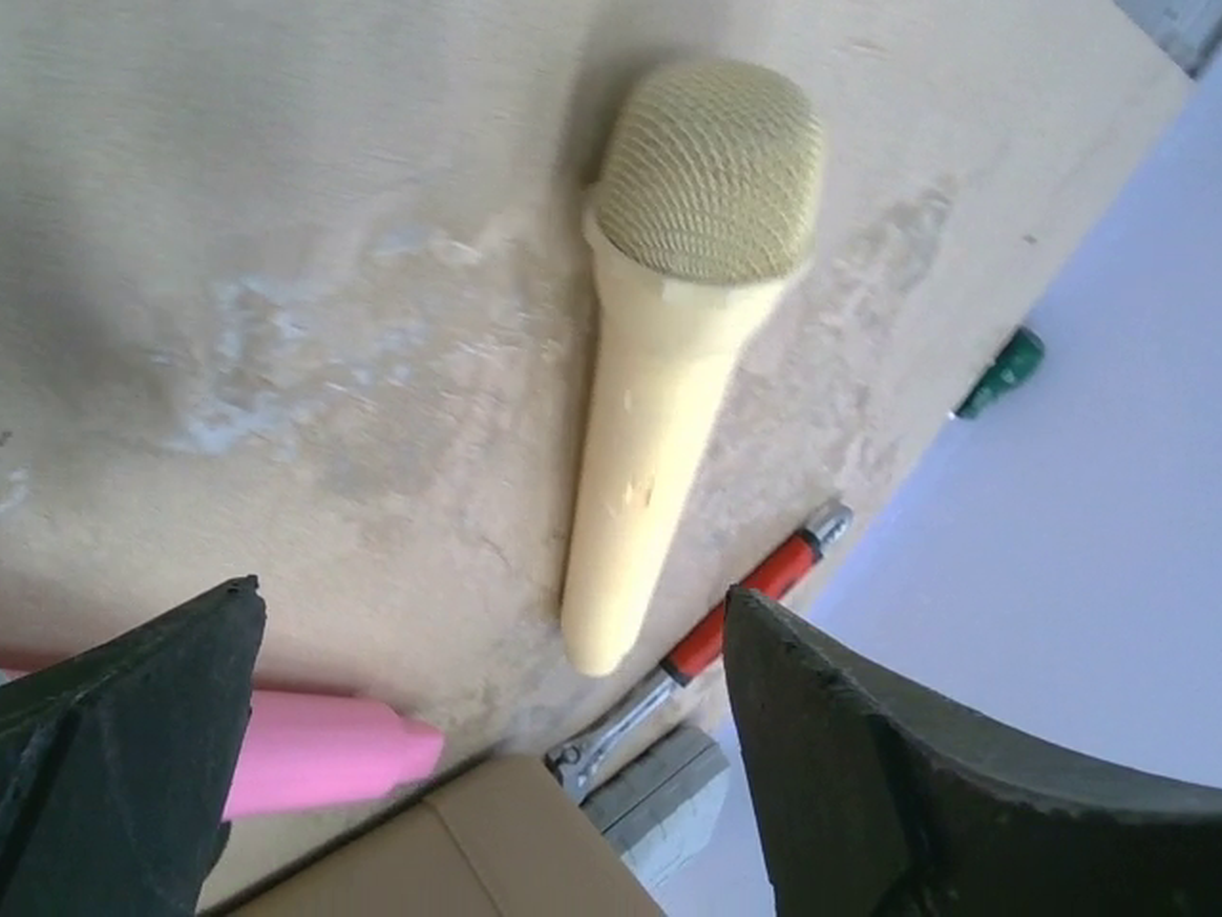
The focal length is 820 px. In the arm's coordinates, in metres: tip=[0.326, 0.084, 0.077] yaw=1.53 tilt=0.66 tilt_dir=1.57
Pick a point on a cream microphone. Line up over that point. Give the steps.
Cream microphone: pixel (701, 209)
Going straight down, the gripper lands at: (321, 404)
Error right in the image ≈ 0.073 m
Error up in the image ≈ 0.040 m
Image right, in the arm's axes = (cos(yaw), sin(yaw)) = (cos(1.53), sin(1.53)) = (0.041, 0.999)
Image up, in the arm's axes = (-sin(yaw), cos(yaw)) = (-0.999, 0.041)
Move = error right × image right + error up × image up = 0.073 × (0.041, 0.999) + 0.040 × (-0.999, 0.041) = (-0.037, 0.075) m
Goal = tip + move = (0.326, 0.084) + (-0.037, 0.075) = (0.289, 0.159) m
Distance to move = √((-0.037)² + 0.075²) = 0.084 m
Lined up before moving (within 0.02 m)? 0.084 ≥ 0.02, so no
